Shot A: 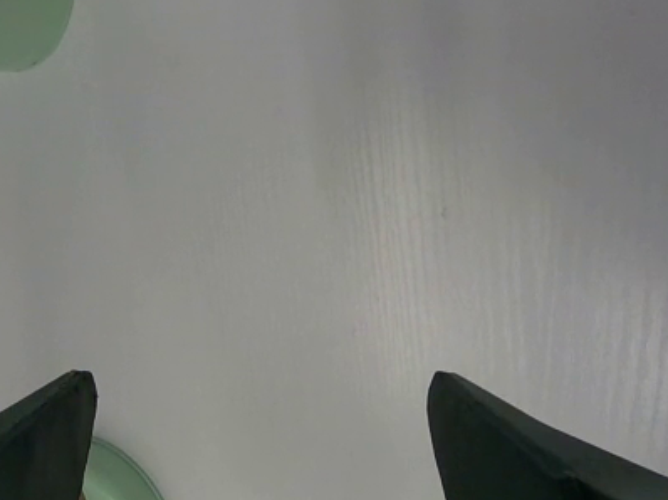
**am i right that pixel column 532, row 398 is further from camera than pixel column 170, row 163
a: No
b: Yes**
a

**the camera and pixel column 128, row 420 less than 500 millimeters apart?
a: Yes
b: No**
a

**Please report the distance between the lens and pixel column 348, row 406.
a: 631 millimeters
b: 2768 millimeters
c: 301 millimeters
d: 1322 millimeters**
c

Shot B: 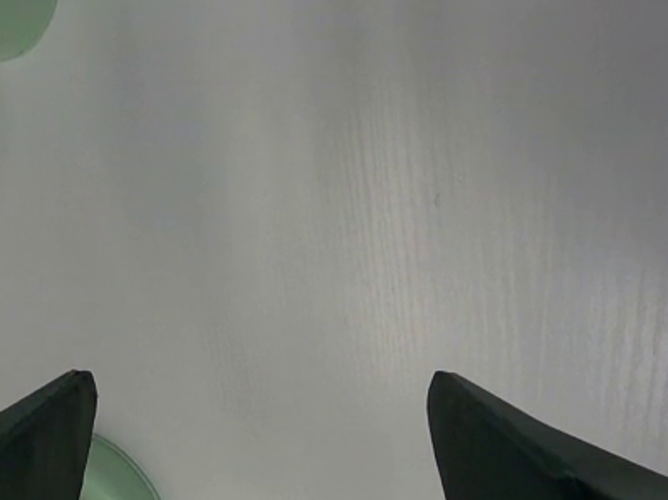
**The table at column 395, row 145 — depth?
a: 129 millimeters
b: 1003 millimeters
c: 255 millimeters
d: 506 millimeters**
c

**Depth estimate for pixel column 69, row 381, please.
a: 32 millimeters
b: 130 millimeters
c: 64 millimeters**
b

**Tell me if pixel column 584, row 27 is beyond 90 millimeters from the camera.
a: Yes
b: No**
a

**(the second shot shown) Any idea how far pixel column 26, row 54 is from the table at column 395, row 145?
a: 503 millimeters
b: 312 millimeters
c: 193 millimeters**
c

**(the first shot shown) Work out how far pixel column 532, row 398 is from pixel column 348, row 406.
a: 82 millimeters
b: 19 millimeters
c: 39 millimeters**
a

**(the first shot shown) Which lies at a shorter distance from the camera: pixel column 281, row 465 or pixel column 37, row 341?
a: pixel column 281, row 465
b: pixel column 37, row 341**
a

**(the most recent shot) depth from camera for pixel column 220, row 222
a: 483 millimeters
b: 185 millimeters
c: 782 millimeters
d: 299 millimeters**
d

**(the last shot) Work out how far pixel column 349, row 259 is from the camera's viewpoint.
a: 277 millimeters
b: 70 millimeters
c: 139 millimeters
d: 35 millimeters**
a

